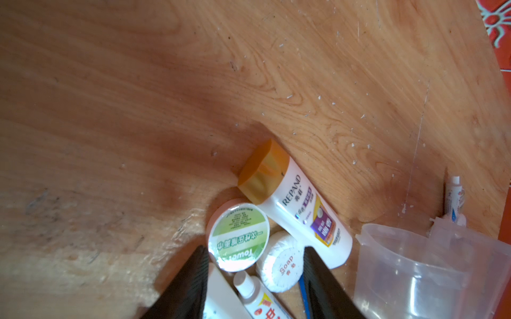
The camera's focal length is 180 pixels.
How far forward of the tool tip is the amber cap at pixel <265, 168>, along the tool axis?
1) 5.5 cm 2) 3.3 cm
2) 3.3 cm

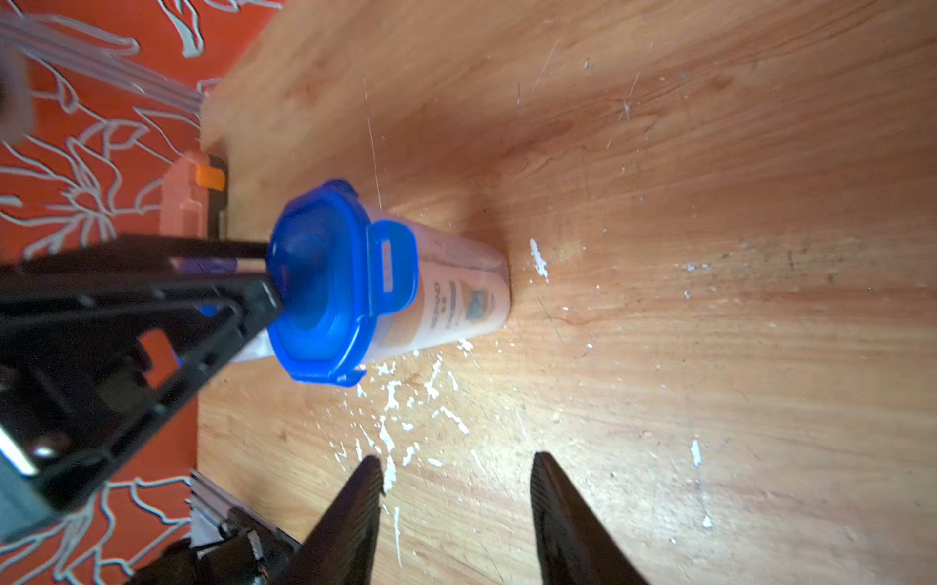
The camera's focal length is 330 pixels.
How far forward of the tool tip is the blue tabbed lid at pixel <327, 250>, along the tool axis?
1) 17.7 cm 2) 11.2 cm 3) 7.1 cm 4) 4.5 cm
3) 7.1 cm

